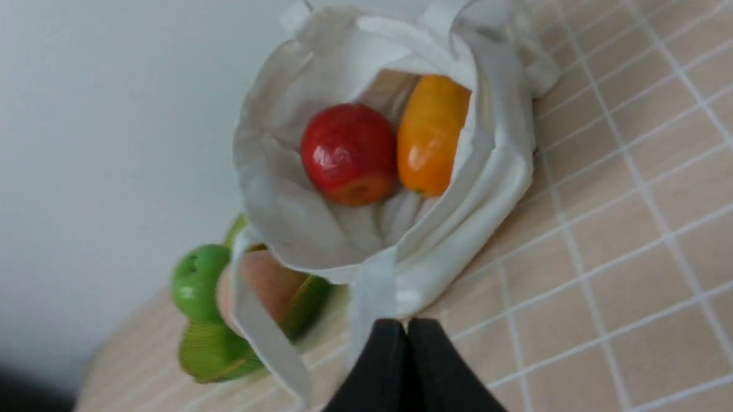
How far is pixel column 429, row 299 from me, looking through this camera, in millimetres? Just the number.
358
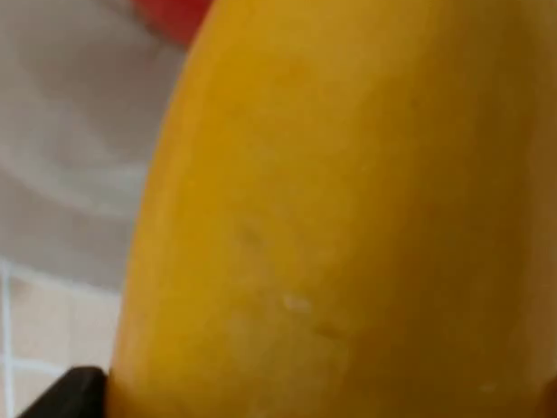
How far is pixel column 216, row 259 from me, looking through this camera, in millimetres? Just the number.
91
